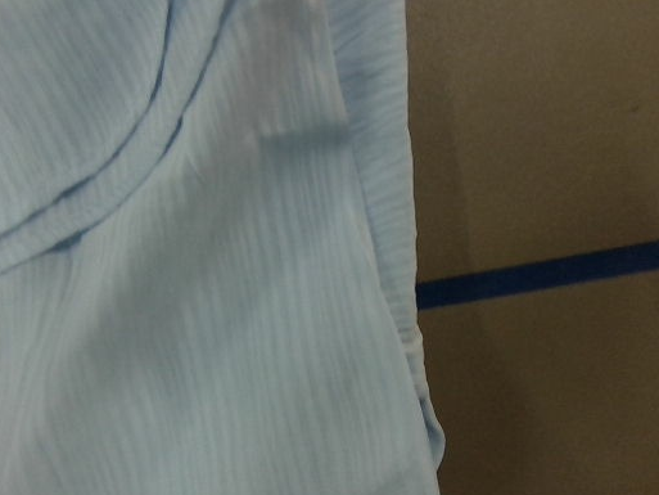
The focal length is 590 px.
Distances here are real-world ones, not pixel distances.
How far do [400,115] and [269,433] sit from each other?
0.394 feet

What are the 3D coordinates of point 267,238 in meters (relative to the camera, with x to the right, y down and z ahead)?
(-0.022, -0.003, 0.214)

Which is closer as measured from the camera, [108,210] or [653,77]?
[653,77]

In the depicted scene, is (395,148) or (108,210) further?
(108,210)

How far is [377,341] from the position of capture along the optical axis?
0.197m

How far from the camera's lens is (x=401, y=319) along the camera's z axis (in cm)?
19.9

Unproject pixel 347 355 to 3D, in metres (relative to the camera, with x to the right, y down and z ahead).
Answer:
(0.006, 0.036, 0.201)

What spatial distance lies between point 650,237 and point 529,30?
0.084 m

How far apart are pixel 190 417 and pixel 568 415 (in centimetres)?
13.3

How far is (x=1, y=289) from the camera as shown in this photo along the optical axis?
0.764 feet

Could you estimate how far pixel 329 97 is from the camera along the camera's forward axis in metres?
0.210

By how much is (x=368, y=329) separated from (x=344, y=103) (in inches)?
3.12

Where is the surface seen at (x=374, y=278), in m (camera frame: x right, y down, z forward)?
(0.015, 0.010, 0.201)

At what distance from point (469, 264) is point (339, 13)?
0.101 m

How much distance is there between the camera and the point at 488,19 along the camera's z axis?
0.214 meters

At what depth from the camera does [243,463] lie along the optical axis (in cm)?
21.1

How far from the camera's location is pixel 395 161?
0.204 meters

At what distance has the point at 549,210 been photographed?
0.210 meters

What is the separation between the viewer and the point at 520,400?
0.689ft

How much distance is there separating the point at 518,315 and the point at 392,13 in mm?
115
